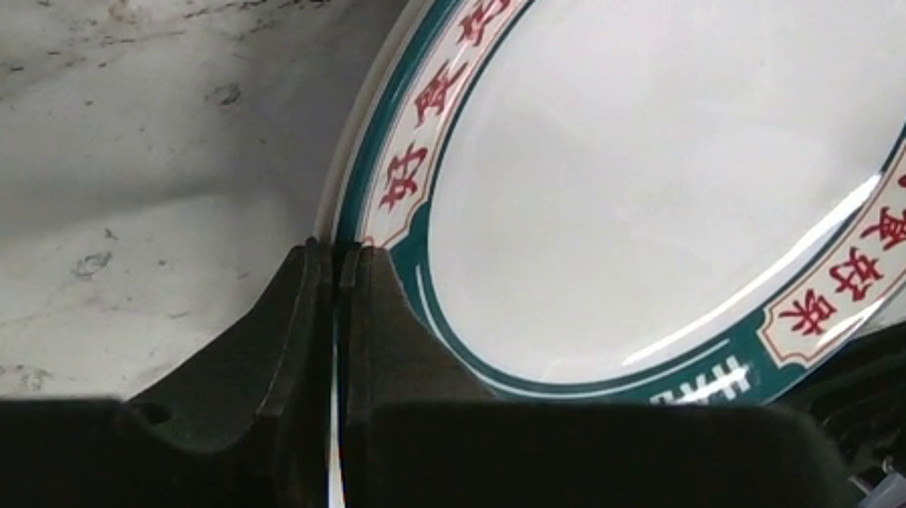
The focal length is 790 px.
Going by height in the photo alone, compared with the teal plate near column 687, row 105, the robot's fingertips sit lower.
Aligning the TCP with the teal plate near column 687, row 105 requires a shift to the right.
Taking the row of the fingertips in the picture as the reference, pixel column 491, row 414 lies below it.
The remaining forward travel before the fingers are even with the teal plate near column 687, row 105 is 0.06 m.
